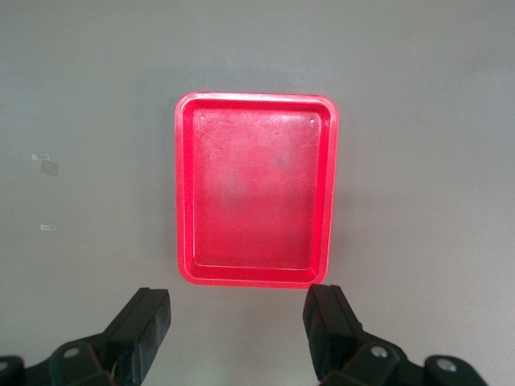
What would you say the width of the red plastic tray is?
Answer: 26.3 centimetres.
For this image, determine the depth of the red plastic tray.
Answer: 54.0 centimetres.
